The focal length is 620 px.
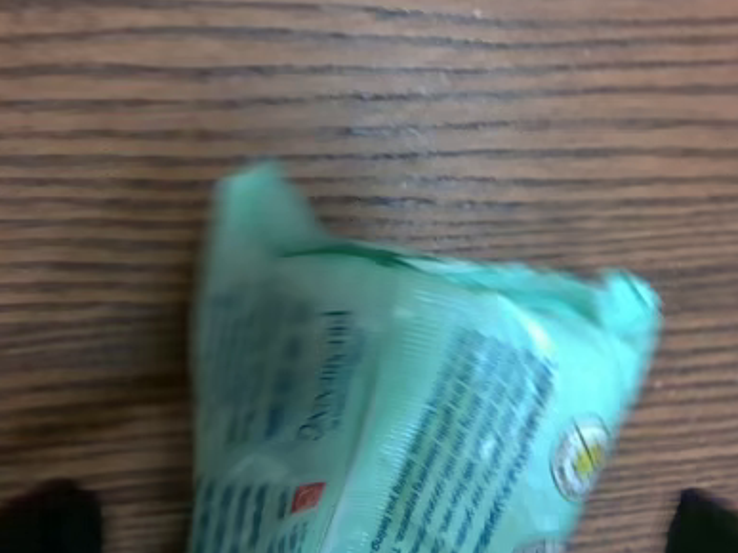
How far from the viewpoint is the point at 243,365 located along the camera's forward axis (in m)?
0.099

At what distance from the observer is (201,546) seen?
0.100m

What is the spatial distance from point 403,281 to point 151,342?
54 millimetres

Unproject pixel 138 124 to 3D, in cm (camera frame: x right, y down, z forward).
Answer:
(-4.3, -2.8, 11.6)

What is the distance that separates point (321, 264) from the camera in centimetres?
9.7

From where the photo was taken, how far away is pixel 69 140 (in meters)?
0.115

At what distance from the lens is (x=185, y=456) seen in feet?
0.397

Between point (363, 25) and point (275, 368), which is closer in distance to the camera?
point (275, 368)

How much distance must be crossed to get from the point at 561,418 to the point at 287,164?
0.067 metres

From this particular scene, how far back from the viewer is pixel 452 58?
0.121 metres

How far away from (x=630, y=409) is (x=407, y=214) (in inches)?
2.49

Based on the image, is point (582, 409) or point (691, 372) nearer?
point (582, 409)

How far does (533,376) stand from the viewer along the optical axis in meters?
0.097

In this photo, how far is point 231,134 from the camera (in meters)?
0.118

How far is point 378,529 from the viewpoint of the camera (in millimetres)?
98

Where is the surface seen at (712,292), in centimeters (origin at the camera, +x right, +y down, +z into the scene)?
(7.3, 0.3, 12.9)

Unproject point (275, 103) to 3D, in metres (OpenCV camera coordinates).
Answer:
(-0.018, -0.032, 0.118)

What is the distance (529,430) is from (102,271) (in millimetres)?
82

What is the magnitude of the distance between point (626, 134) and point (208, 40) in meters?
0.083

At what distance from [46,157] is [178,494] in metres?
0.069

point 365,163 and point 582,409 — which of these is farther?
point 365,163
